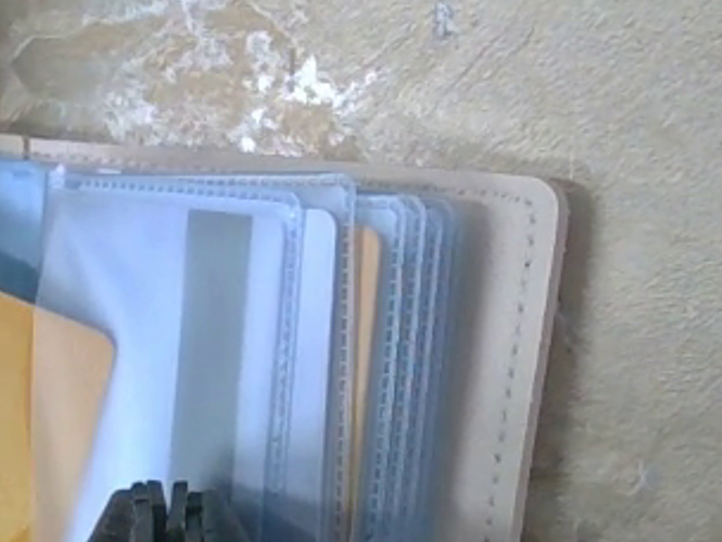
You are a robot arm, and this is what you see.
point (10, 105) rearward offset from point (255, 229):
4.6cm.
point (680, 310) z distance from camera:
14.0cm.
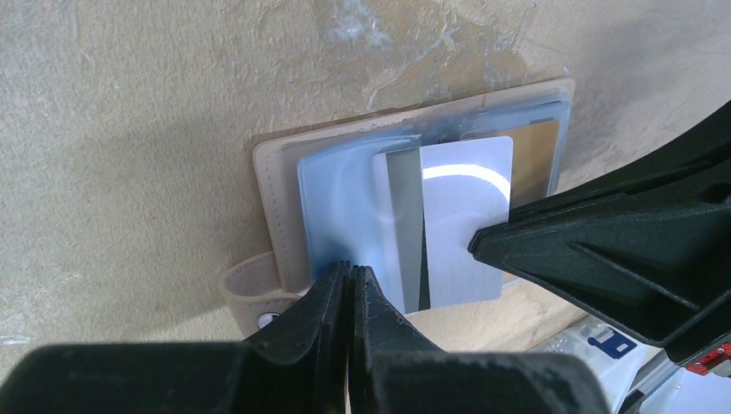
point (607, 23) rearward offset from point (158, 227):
7.3cm.
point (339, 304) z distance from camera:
9.8cm.
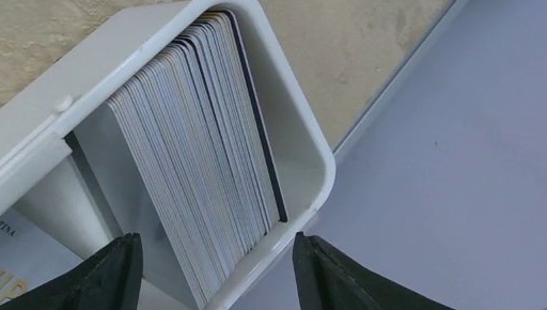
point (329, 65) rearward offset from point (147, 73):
13.3cm.
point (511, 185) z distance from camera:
28.3cm.
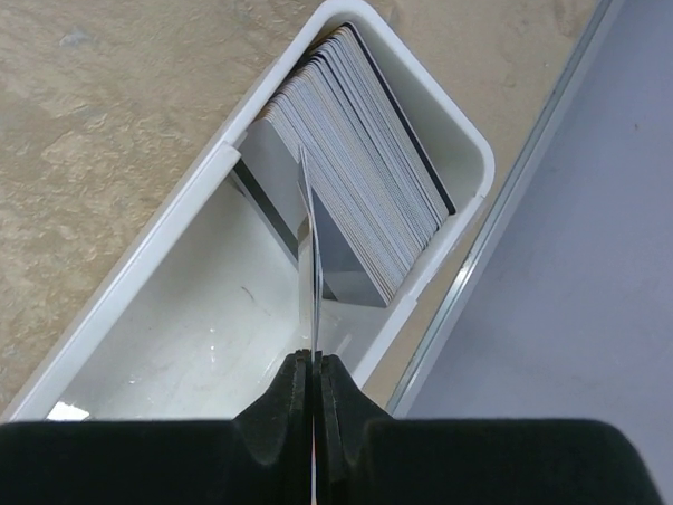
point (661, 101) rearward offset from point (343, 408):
20.7cm.
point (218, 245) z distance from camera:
21.2cm.
